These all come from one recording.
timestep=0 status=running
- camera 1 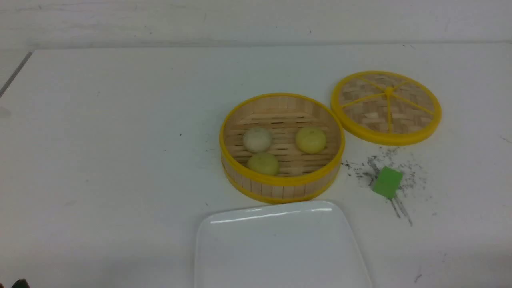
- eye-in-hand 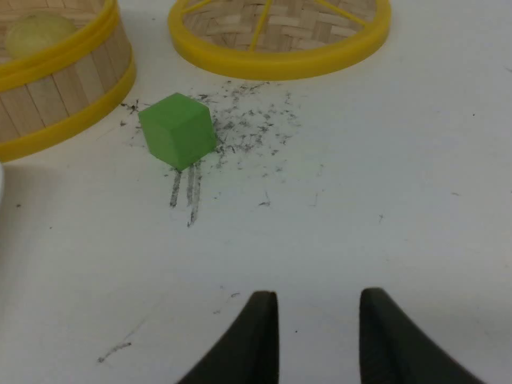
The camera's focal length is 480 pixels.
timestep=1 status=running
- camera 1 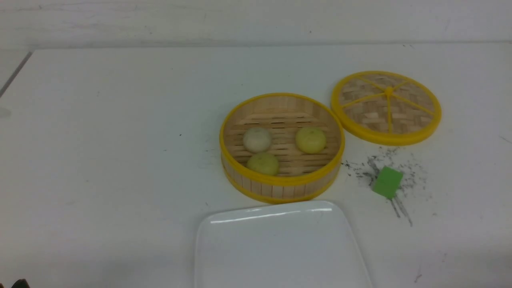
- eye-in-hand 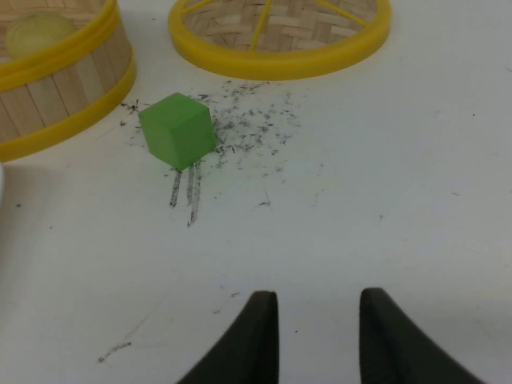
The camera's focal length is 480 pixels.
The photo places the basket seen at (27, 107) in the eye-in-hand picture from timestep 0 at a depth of 347 millimetres.
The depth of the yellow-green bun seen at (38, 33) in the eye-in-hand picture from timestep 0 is 380 millimetres.
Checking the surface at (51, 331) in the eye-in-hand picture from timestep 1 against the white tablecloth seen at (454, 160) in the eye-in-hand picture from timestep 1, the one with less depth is the surface at (51, 331) in the eye-in-hand picture from timestep 1.
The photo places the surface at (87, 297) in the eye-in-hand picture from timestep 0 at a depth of 264 millimetres.
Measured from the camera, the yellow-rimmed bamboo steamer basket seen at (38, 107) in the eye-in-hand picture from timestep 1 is 352 millimetres away.
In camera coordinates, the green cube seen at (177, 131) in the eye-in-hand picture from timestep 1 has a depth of 320 millimetres.
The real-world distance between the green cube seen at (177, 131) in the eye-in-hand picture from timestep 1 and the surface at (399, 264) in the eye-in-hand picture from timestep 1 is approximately 163 millimetres.
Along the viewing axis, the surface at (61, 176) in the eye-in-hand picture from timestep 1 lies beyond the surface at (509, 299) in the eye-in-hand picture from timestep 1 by 110 millimetres.
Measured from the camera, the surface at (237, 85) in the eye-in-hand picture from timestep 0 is 418 millimetres away.
